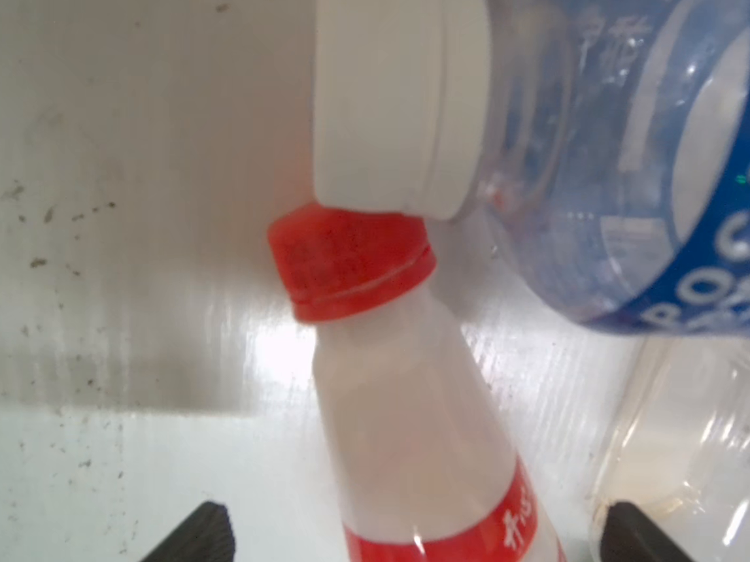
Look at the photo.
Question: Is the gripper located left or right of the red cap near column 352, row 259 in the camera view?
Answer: Right.

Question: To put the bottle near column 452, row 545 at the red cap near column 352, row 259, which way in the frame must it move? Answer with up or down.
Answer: Up.

